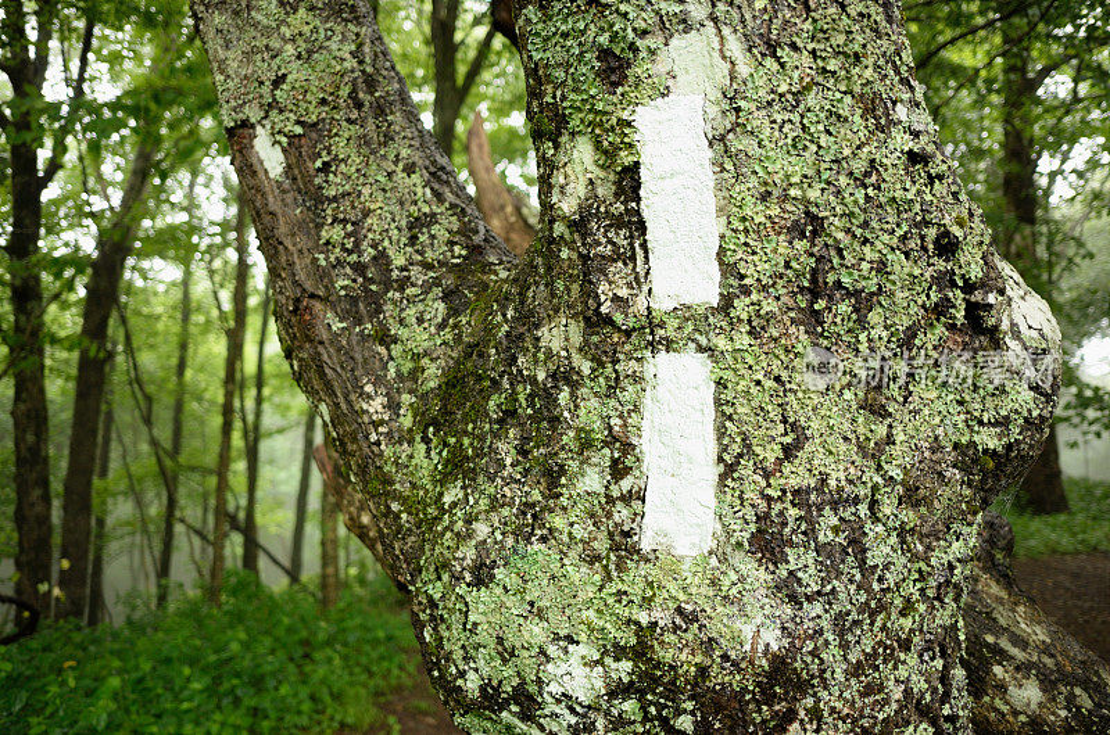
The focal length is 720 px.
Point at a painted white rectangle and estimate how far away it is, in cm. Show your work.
Location: (677, 203)
Endpoints: (672, 94), (688, 303)
Apparent size = √((688 - 672)² + (303 - 94)²) = 210 px
Physical size ≈ 15.2 cm
Distance = focal length × physical size / apparent size = 720 × 15.2 / 210 = 52.1 cm
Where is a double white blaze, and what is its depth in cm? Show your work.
Location: (669, 290)
Endpoints: (677, 94), (681, 552)
Apparent size = √((681 - 677)² + (552 - 94)²) = 458 px
Physical size ≈ 33.3 cm
Distance = focal length × physical size / apparent size = 720 × 33.3 / 458 = 52.3 cm
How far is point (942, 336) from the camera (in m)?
0.545
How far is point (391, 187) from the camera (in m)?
0.644
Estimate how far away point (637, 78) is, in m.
0.535
